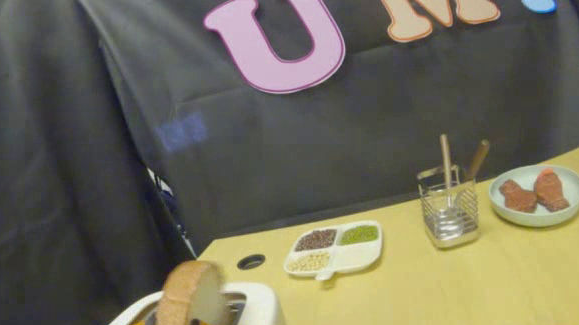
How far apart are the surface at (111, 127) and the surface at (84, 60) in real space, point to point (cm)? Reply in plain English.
In the real scene, the surface at (111, 127) and the surface at (84, 60) are separated by 24.9 centimeters, point to point.
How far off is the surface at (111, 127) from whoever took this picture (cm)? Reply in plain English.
The camera sees the surface at (111, 127) at a depth of 74.8 centimeters.
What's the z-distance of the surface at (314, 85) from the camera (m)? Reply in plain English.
From the lens, the surface at (314, 85) is about 0.776 meters away.
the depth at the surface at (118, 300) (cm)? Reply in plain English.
The estimated depth of the surface at (118, 300) from the camera is 58.6 centimeters.
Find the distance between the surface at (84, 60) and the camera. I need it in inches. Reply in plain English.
From the viewpoint of this photo, the surface at (84, 60) is 29.1 inches away.
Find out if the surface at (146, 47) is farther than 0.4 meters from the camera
yes
